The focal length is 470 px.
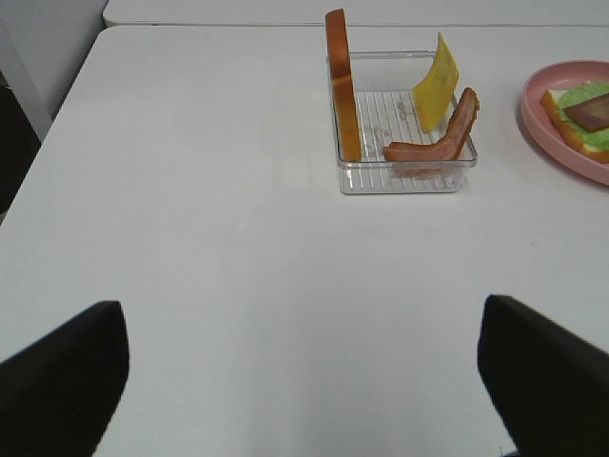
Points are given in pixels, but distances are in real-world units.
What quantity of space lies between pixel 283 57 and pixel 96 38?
0.876 ft

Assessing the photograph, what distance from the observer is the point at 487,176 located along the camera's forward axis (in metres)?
0.501

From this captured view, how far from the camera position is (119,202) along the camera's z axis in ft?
1.543

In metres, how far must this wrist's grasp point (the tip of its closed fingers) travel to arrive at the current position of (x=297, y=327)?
0.271

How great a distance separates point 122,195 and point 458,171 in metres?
0.337

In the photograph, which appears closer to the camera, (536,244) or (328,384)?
(328,384)

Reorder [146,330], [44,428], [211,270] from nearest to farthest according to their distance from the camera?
[44,428] → [146,330] → [211,270]

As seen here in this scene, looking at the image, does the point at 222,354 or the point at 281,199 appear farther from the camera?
the point at 281,199

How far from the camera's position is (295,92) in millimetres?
594

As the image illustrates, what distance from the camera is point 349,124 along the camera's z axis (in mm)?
468

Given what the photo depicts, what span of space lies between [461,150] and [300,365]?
267 millimetres

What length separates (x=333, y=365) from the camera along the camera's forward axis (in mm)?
363

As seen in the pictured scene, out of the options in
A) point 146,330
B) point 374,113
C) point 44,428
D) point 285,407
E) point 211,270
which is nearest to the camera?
point 44,428

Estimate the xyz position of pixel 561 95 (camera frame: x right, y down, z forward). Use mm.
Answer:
(301, -130, 551)

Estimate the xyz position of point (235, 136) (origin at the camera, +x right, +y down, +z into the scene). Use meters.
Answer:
(-0.077, -0.081, 0.538)

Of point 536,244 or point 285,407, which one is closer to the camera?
point 285,407

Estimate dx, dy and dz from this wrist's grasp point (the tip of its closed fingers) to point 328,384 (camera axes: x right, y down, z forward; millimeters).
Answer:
(20, 101, 233)

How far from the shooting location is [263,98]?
1.918 ft

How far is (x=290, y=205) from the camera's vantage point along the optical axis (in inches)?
18.59

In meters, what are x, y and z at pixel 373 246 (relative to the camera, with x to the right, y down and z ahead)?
(0.067, 0.036, 0.440)

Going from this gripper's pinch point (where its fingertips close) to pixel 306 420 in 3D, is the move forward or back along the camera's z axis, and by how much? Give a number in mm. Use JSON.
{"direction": "forward", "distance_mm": 216}

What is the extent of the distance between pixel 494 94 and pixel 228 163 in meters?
0.344

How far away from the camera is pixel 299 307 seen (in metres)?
0.396

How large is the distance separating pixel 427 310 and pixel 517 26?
0.514m

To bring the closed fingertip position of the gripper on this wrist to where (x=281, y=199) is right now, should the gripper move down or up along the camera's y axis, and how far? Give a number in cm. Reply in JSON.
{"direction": "up", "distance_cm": 4.0}

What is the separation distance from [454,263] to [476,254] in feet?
0.079

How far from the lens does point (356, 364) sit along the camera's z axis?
0.364 meters
